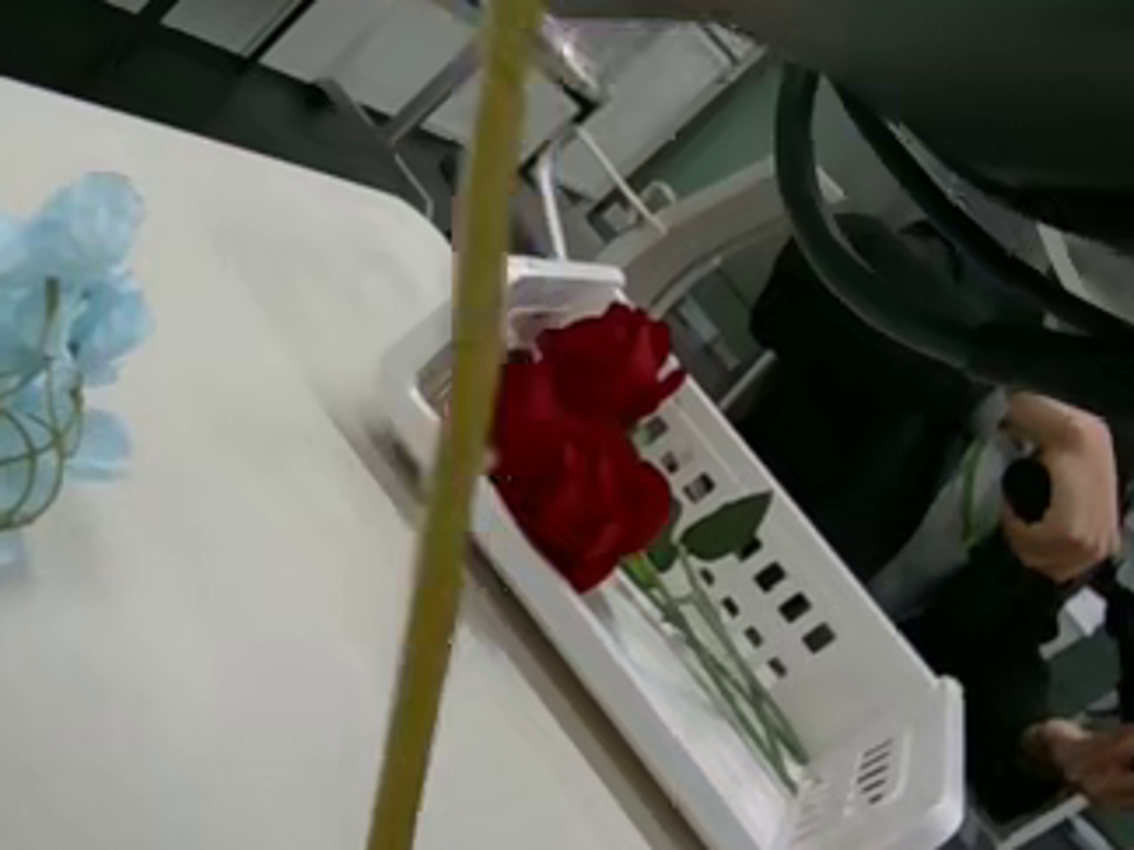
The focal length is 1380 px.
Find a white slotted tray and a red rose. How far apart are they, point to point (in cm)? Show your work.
White slotted tray: pixel (883, 750), depth ~ 82.1 cm
Red rose: pixel (624, 369), depth ~ 81.5 cm
Offset in the image plane ~ 27.8 cm
Depth offset = 82.1 - 81.5 = 0.6 cm
Distance = sqrt(offset in the image plane**2 + depth offset**2) = sqrt(27.8**2 + 0.6**2) = 27.8 cm
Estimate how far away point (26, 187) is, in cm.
65.1
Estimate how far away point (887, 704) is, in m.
0.888
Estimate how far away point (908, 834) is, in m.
0.666
